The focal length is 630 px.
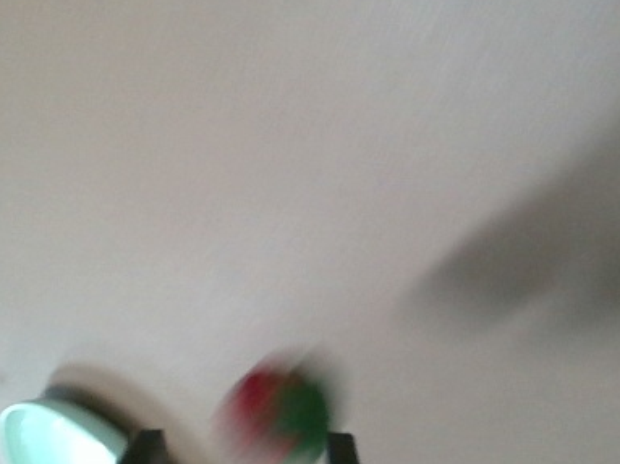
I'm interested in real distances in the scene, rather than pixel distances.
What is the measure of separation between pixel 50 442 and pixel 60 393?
0.05 meters

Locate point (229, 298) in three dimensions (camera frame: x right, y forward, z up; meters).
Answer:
(-0.039, 0.298, -0.032)

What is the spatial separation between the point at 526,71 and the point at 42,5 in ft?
0.72

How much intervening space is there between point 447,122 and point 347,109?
3.7 centimetres

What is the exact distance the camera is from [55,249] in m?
0.36

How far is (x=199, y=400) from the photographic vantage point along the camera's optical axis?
1.142 ft

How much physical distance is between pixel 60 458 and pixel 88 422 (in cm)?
8.8

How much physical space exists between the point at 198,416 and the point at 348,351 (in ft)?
0.42

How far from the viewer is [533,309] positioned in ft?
0.71

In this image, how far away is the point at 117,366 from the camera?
15.03 inches

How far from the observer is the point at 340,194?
0.24 metres

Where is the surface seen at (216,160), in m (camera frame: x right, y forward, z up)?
(-0.040, 0.266, 0.030)

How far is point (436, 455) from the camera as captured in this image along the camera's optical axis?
0.879 ft

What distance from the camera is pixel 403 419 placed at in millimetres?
270

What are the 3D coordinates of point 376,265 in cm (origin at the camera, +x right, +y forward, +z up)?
(2.6, 24.4, -1.3)

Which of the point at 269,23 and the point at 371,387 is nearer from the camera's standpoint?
the point at 269,23

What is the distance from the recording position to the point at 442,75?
0.655ft

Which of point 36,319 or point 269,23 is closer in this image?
point 269,23

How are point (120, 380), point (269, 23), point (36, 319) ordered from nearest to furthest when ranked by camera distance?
point (269, 23) < point (120, 380) < point (36, 319)

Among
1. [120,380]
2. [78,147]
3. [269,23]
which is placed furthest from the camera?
[120,380]

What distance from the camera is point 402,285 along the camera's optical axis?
0.24m

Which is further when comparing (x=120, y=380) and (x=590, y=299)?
(x=120, y=380)

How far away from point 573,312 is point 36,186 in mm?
284
